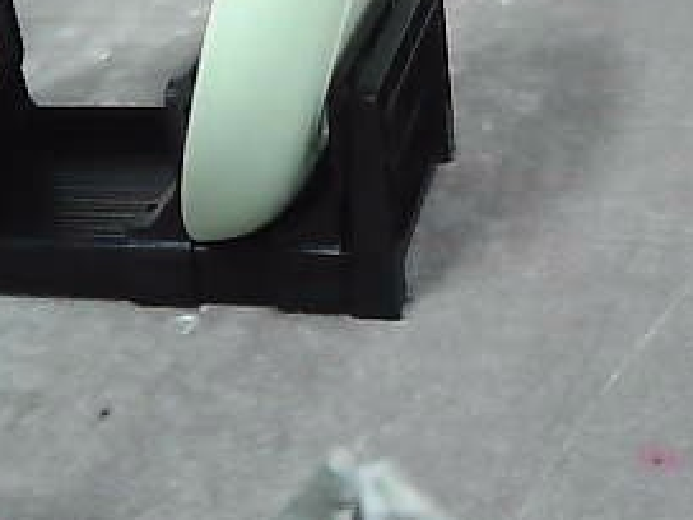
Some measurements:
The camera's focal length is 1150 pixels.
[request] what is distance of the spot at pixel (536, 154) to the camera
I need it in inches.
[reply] around 17.6 in
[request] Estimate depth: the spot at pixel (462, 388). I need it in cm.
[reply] around 33.4 cm
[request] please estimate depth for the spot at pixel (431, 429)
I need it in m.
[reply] around 0.321 m
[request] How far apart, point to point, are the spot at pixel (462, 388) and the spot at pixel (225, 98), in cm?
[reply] around 11.0 cm
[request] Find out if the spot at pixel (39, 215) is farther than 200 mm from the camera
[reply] yep
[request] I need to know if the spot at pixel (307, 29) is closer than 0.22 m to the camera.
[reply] nope
